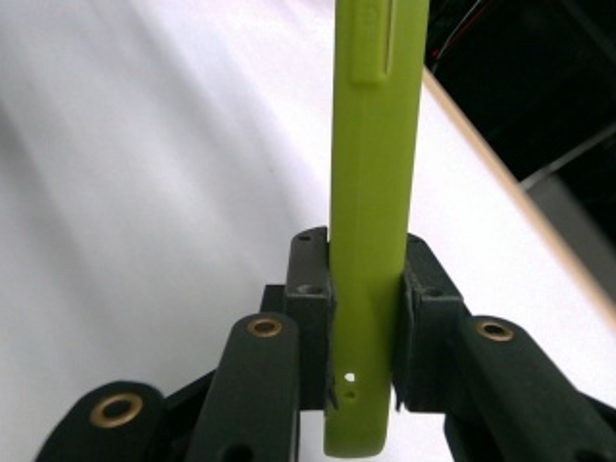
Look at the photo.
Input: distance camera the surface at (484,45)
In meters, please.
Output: Approx. 1.469 m
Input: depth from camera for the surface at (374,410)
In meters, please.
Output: Approx. 0.090 m
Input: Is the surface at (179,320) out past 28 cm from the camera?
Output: No
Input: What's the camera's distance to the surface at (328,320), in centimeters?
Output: Approx. 7.5 cm
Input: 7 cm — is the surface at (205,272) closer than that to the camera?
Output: No
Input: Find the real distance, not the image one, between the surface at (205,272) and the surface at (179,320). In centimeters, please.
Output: Approx. 2.2 cm
